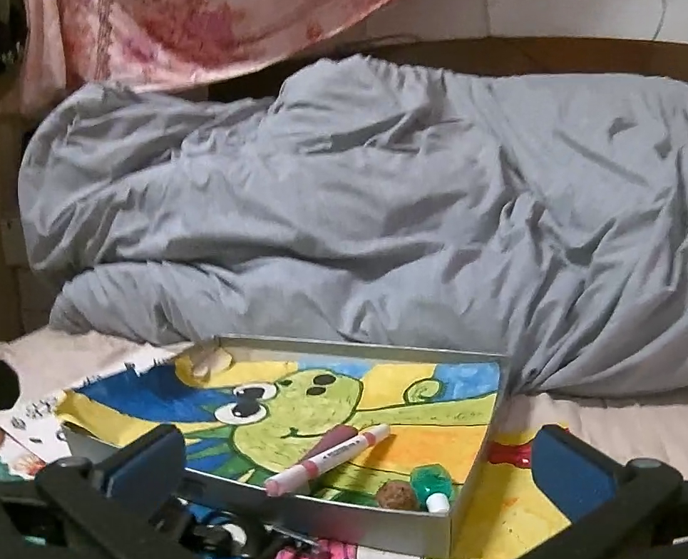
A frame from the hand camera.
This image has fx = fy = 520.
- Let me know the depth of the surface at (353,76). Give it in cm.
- Roughly 83.6 centimetres
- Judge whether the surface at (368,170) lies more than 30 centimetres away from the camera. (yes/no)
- Yes
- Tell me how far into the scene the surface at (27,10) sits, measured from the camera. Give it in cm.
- Roughly 107.4 centimetres
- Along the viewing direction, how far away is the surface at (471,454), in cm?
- Roughly 38.6 centimetres
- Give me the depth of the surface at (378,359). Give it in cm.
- Roughly 55.5 centimetres
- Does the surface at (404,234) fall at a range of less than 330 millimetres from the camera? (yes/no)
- No
